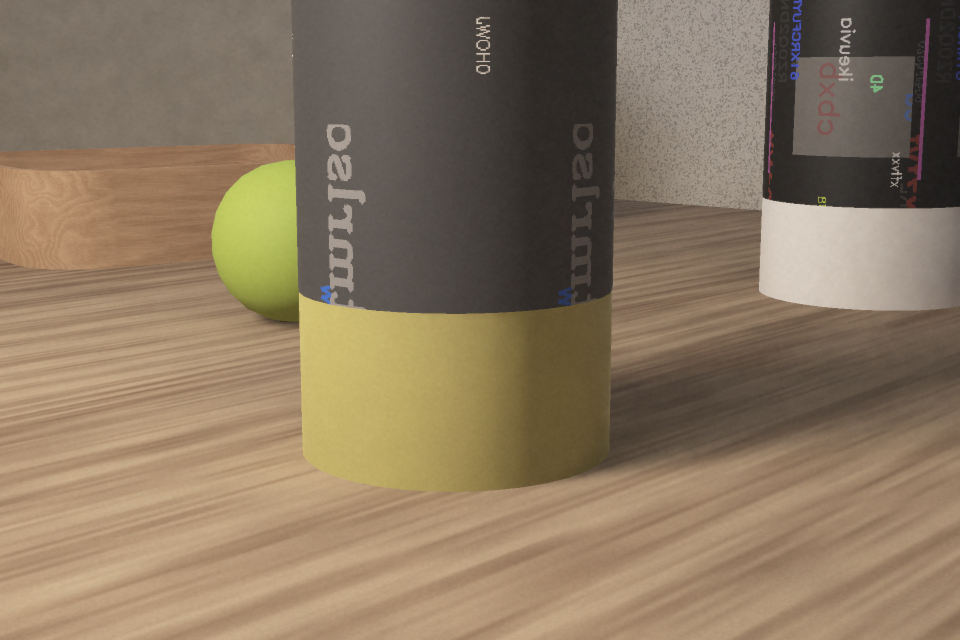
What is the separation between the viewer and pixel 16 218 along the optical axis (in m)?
0.641

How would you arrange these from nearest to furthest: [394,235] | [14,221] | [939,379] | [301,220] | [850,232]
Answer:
[394,235] < [301,220] < [939,379] < [850,232] < [14,221]

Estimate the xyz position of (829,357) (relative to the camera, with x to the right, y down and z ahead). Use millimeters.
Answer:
(114, 12, 436)

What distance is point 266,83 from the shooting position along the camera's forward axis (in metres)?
3.274

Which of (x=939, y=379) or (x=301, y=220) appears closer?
(x=301, y=220)

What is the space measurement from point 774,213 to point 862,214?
0.041m

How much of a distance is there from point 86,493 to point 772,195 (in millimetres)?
340

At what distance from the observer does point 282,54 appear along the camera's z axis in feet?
10.706

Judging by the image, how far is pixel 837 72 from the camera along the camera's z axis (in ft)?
1.686

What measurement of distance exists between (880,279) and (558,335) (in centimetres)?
26.4

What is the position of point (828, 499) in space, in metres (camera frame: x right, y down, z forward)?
(0.076, 0.039, 0.290)

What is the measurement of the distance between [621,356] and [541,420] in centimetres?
14.4

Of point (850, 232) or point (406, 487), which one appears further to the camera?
point (850, 232)

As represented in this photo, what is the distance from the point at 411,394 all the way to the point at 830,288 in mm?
283

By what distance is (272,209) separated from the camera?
467 mm

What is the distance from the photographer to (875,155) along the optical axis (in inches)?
20.20

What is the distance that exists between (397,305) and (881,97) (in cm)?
29.0

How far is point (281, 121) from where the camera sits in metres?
3.292

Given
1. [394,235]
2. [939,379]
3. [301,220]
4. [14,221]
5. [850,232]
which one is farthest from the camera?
[14,221]

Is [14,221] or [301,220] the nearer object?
[301,220]

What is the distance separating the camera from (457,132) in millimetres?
281

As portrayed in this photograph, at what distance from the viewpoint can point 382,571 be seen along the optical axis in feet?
0.813

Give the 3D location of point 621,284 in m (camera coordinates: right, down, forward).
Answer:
(0.062, -0.016, 0.588)
